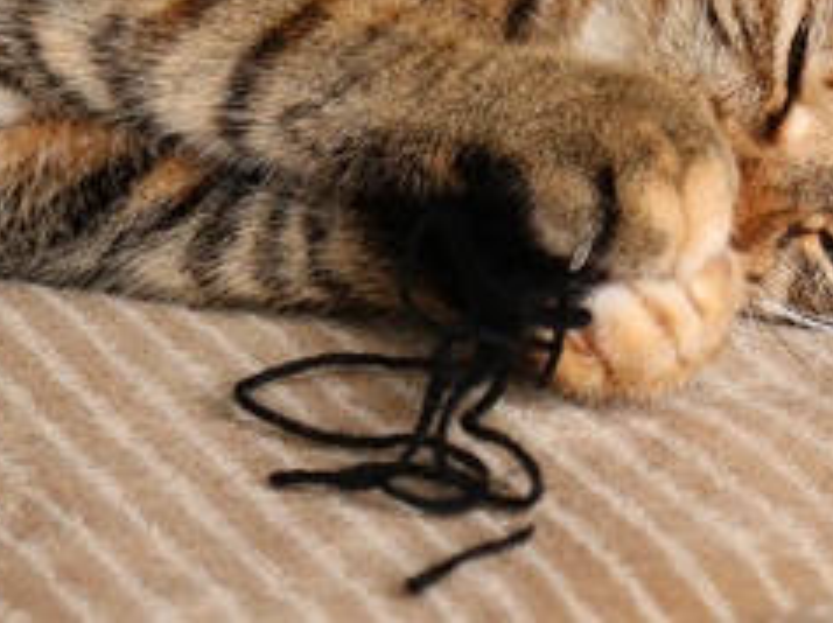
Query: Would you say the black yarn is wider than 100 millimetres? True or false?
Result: False
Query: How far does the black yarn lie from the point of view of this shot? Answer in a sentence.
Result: The camera's distance to the black yarn comes out to 607 millimetres.
